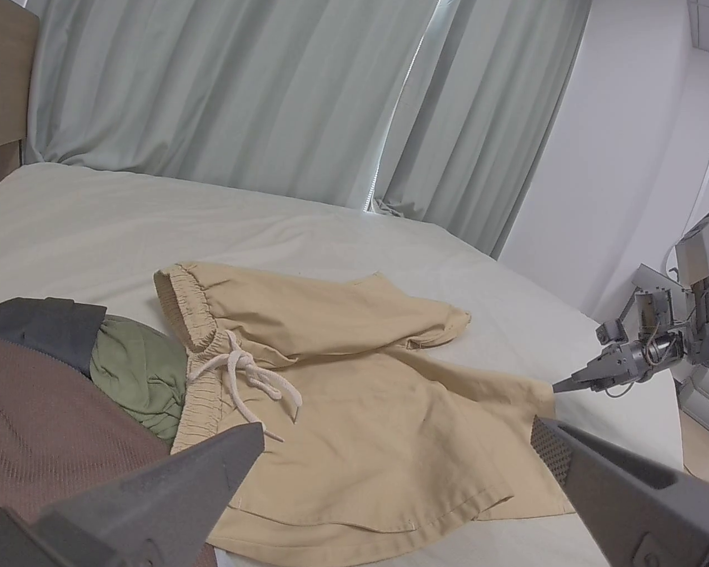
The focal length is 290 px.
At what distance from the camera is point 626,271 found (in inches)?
61.44

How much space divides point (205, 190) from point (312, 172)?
478mm

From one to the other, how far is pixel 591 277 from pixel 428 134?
1613mm

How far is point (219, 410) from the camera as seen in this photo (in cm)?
21.6

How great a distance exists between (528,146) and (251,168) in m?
1.849

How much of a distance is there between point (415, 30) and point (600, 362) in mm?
1447

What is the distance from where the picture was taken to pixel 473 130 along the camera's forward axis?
4.928 feet

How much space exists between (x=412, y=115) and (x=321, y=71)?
504 millimetres

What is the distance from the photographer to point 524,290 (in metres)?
0.977

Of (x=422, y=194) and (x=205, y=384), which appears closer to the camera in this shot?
(x=205, y=384)

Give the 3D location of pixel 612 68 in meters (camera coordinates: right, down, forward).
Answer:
(1.903, -1.677, 1.324)

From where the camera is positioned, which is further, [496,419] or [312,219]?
[312,219]

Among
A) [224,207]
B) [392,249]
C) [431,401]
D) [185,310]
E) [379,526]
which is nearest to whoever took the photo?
[379,526]

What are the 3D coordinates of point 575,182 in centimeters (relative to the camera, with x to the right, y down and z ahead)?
(164.0, -76.9, 171.7)

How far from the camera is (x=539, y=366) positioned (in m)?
0.474

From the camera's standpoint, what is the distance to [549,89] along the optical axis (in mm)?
1538

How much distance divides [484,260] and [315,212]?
78.1cm

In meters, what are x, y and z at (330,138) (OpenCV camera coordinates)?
(-0.112, -0.621, 1.167)

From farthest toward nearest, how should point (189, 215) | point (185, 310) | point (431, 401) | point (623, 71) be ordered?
point (623, 71) > point (189, 215) > point (431, 401) > point (185, 310)

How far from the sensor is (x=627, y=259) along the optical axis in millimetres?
1541

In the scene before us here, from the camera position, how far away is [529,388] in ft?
1.137

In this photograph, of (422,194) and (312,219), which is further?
(422,194)

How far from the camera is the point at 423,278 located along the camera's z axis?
2.412 ft
